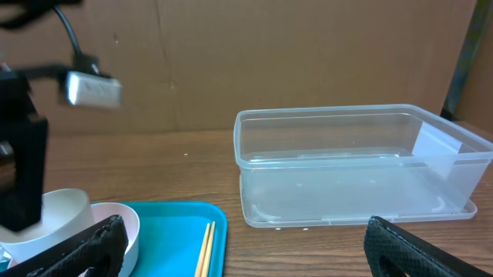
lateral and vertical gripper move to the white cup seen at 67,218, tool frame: 17.5 centimeters left, 10.3 centimeters down.
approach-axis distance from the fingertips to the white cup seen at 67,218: 11.5 centimeters.
